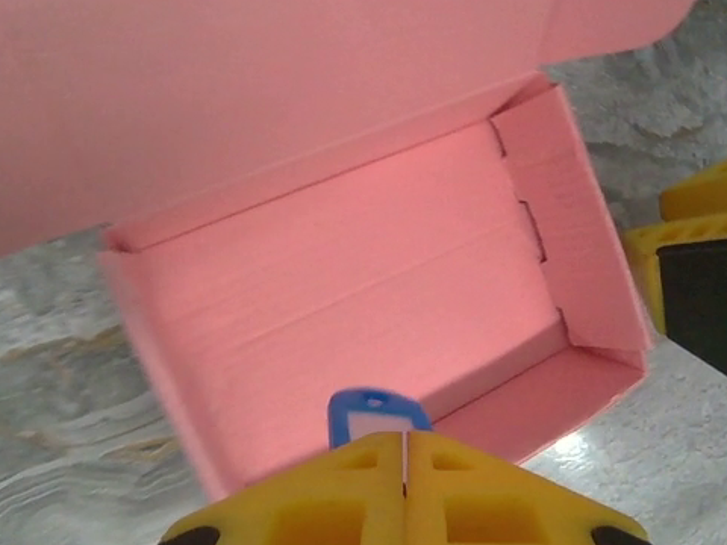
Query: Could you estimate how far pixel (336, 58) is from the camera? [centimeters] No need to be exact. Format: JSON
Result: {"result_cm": 15}
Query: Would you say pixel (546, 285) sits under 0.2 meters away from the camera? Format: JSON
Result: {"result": false}
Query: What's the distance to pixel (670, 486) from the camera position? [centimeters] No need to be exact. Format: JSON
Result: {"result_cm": 26}
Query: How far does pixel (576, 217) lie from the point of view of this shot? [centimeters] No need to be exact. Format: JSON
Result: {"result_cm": 21}
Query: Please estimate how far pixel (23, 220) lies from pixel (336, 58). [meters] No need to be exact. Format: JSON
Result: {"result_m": 0.08}
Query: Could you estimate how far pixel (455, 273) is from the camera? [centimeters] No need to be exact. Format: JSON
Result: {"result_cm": 23}
